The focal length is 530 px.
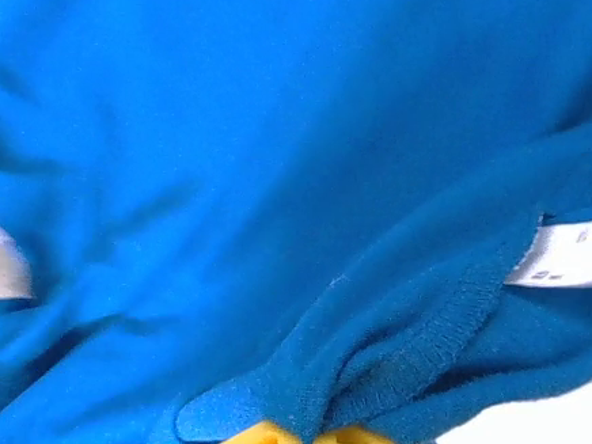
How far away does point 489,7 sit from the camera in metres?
0.20

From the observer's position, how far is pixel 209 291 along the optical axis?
248 mm

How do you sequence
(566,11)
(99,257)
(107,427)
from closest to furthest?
(566,11) → (107,427) → (99,257)

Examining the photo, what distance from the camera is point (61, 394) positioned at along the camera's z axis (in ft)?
0.82

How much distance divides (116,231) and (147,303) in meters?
0.04

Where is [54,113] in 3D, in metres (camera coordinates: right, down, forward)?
(-0.131, -0.059, 0.290)

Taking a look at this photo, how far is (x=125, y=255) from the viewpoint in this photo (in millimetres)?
269

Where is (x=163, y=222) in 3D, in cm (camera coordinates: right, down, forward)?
(-6.5, 0.0, 26.0)

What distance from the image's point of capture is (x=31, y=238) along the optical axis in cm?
29.1

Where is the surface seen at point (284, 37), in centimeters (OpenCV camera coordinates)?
(-0.5, -8.0, 23.2)

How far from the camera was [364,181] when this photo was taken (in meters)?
0.22

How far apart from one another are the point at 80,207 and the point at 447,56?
0.20 metres

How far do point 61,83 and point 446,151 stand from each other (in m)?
0.20

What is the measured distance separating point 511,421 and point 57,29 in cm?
29.2

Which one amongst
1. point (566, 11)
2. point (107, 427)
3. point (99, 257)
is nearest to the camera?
point (566, 11)

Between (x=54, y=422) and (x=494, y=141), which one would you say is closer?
(x=494, y=141)

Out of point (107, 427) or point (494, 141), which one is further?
point (107, 427)

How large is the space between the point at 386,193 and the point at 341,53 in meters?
0.06

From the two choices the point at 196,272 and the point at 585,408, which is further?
the point at 196,272

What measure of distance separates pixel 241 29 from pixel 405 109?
0.08 metres

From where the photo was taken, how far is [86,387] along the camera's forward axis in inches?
9.80

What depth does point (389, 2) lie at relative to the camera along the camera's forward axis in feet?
0.69

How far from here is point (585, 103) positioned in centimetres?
19.3
